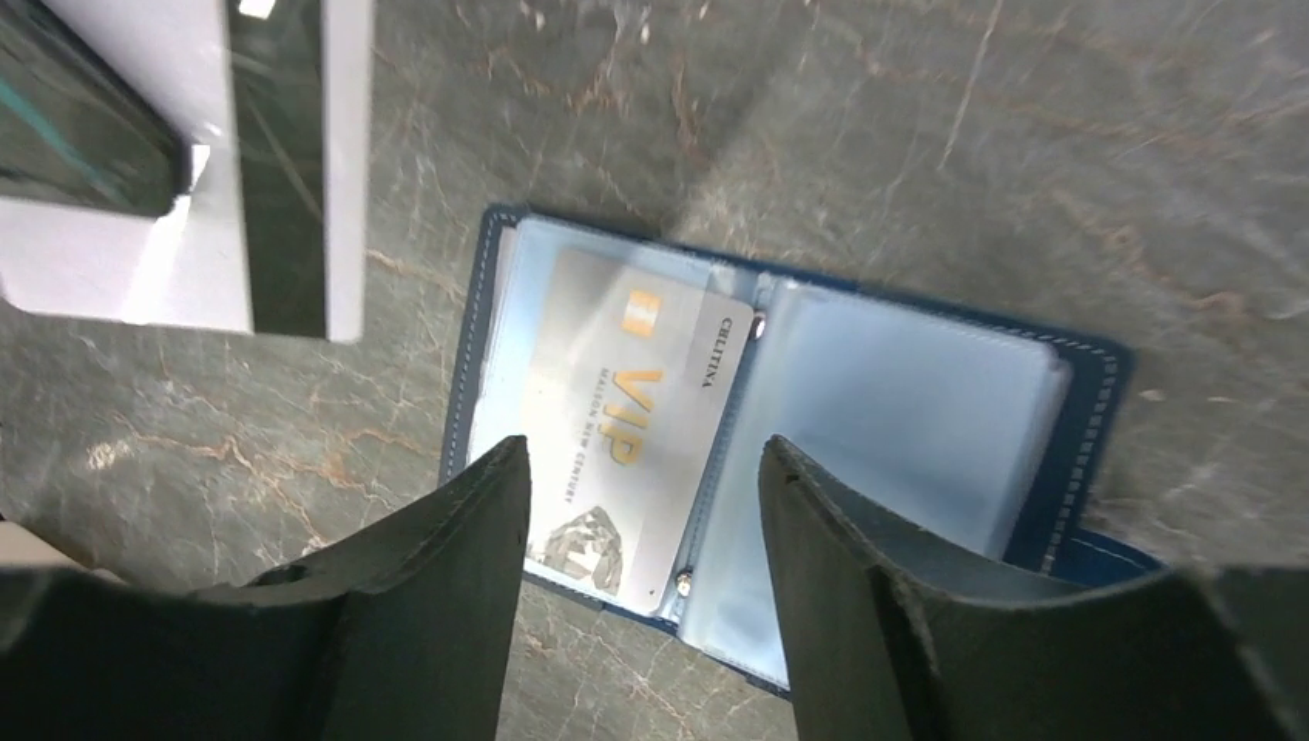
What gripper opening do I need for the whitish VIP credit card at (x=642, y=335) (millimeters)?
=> 52
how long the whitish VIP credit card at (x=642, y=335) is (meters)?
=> 0.085
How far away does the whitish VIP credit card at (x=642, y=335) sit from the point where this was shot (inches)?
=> 6.7
